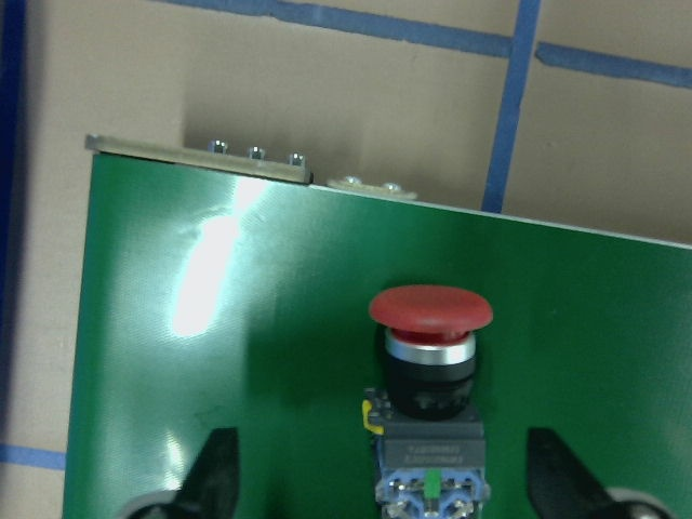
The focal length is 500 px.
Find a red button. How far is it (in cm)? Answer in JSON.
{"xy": [448, 313], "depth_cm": 16.9}
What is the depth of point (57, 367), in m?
0.26
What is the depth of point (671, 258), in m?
0.18
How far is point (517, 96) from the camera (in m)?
0.24
